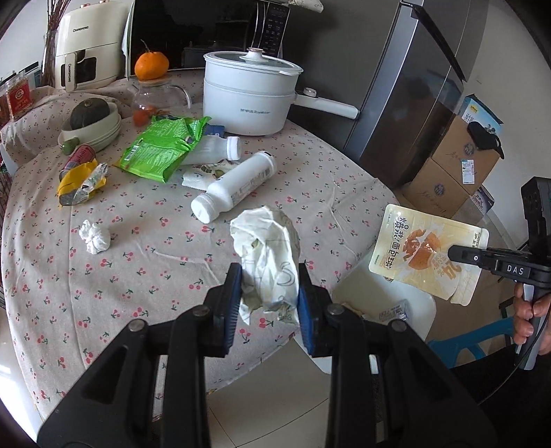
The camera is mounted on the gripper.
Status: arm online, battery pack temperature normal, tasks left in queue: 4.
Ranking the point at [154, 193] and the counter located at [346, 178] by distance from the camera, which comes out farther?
the counter located at [346, 178]
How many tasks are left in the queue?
4 tasks
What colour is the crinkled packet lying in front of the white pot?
The crinkled packet is green.
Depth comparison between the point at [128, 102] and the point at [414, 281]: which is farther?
the point at [128, 102]
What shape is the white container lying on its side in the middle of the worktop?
Roughly a cylinder
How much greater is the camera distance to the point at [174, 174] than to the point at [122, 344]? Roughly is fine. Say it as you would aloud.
twelve inches
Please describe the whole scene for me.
A speckled worktop holds a large white pot with a lid, a white container on its side, some crumpled wrappers and a few other items towards the back. A dark gripper reaches in from the bottom with a crumpled piece of white material between its fingers. On the right, another dark gripper holds a cream-coloured packet near a round white dish, with cardboard boxes behind.
